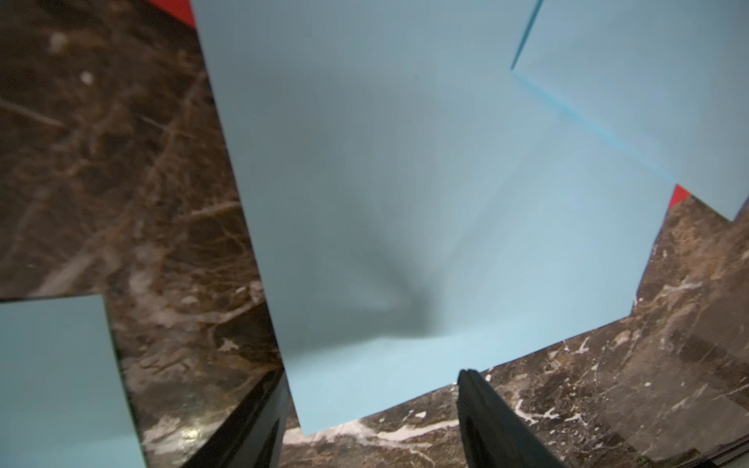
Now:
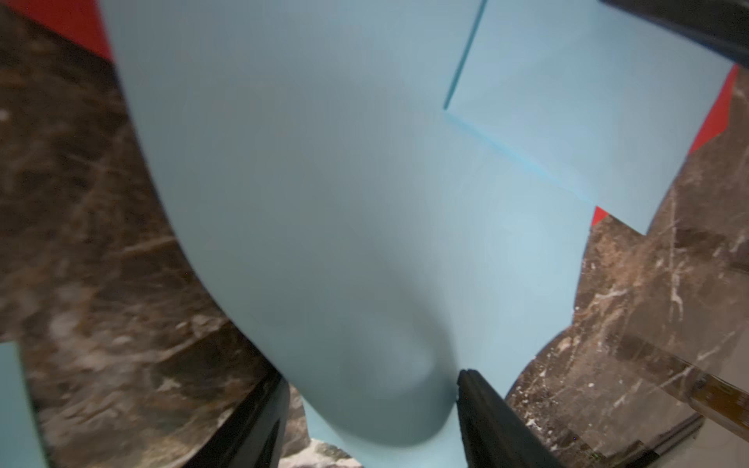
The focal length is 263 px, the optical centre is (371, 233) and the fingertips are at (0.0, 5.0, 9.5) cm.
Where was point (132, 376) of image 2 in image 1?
[198, 335]
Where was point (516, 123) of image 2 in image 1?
[592, 88]
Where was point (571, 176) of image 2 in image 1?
[652, 150]
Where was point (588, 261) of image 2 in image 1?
[659, 247]
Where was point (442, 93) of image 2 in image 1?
[509, 52]
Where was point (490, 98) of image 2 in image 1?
[563, 60]
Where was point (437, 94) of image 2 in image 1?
[502, 56]
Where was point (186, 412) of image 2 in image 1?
[243, 372]
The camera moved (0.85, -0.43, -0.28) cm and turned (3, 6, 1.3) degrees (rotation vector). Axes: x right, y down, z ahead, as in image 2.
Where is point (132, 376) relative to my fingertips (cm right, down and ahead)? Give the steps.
Match in image 1: (198, 335)
Lens distortion: small
Without the rotation = (198, 335) rotated by (-3, -6, -1.3) degrees = (153, 365)
Disparity in x = 153 - 132 = 21 px
Pixels from centre = 153 - 371 = -218 px
Depth = (focal length * move right - pixels from centre * move ahead) / disparity = (263 * 0.85 - (-218) * (-0.28)) / 21 = (223.55 - 61.04) / 21 = 162.51 / 21 = 7.7 cm
Right of the camera: about -7.0 cm
Down from the camera: about 4.0 cm
Offset = (right, down, depth) - fingertips = (-7.0, 4.0, 7.7) - (0.0, 5.0, 9.5) = (-7.0, -1.0, -1.8) cm
Would closing now pinch that exact spot? no
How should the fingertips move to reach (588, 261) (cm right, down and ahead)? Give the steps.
Match in image 1: (659, 247)
Lens distortion: small
Without the rotation = (659, 247) rotated by (-3, -6, -1.3) degrees = (606, 253)
Disparity in x = 606 - 588 = 18 px
Pixels from centre = 606 - 371 = 235 px
Depth = (focal length * move right - pixels from centre * move ahead) / disparity = (263 * 0.85 - 235 * (-0.28)) / 18 = (223.55 - (-65.8)) / 18 = 289.35 / 18 = 16.1 cm
Right of the camera = (x - centre x) * depth / focal length = (588 - 371) * 16.1 / 263 = 13.3 cm
Down from the camera = (y - centre y) * depth / focal length = (261 - 233) * 16.1 / 263 = 1.7 cm
Offset = (right, down, depth) - fingertips = (13.3, 1.7, 16.1) - (0.0, 5.0, 9.5) = (13.3, -3.3, 6.6) cm
Would closing now pinch that exact spot? no
